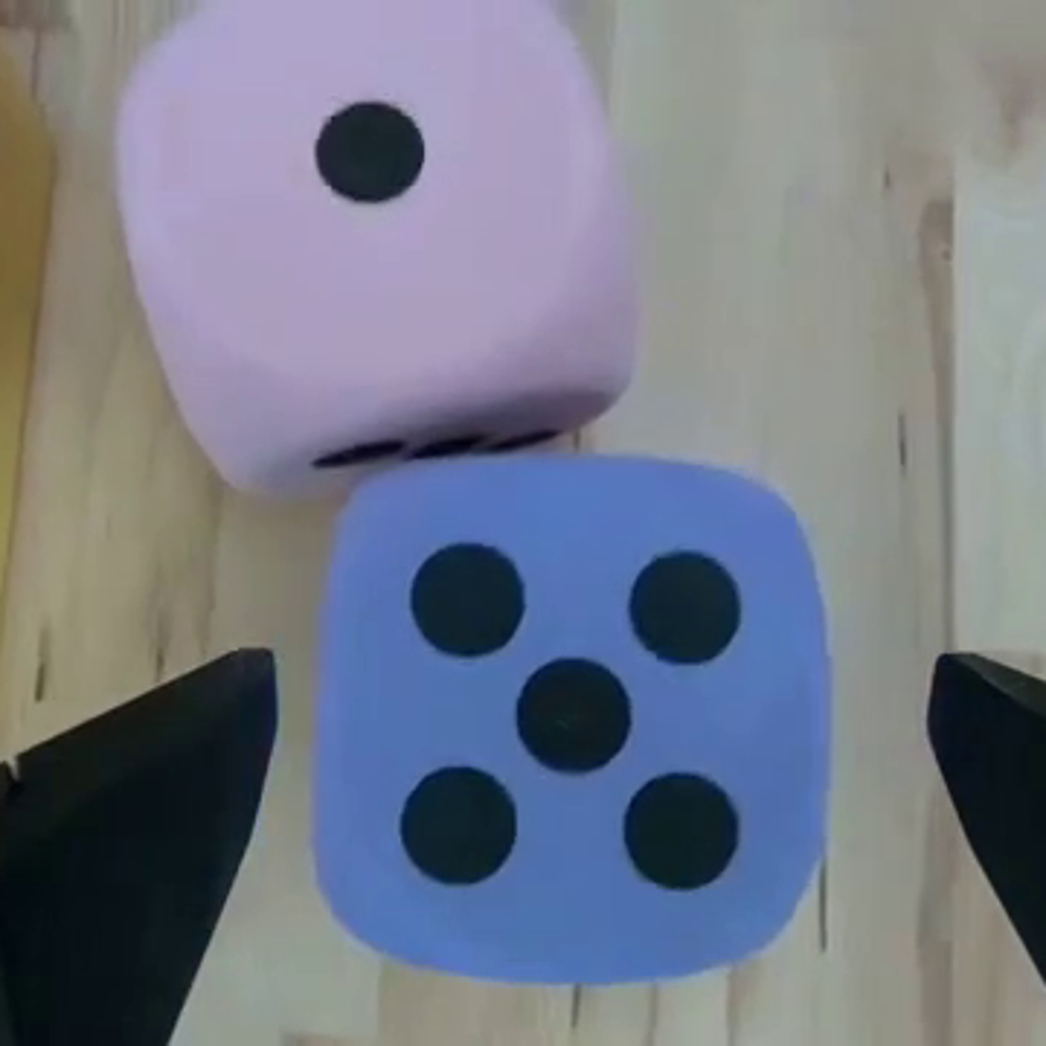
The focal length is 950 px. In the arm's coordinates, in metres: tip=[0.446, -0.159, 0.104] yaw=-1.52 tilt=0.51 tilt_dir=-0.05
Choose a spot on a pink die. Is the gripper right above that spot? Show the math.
Pink die: at (376, 233)
Going straight down, the gripper lands at: (580, 679)
Offset right in the image ≈ -0.032 m
Offset up in the image ≈ 0.068 m
Image right, in the arm's axes = (cos(yaw), sin(yaw)) = (cos(-1.52), sin(-1.52)) = (0.051, -0.999)
Image up, in the arm's axes = (-sin(yaw), cos(yaw)) = (0.999, 0.051)
Move = offset right × image right + offset up × image up = -0.032 × (0.051, -0.999) + 0.068 × (0.999, 0.051) = (0.066, 0.035) m
Target = tip + move = (0.446, -0.159) + (0.066, 0.035) = (0.512, -0.124) m
Length of the move = √(0.066² + 0.035²) = 0.075 m
Lined up (within 0.02 m)? 0.075 ≥ 0.02, so no
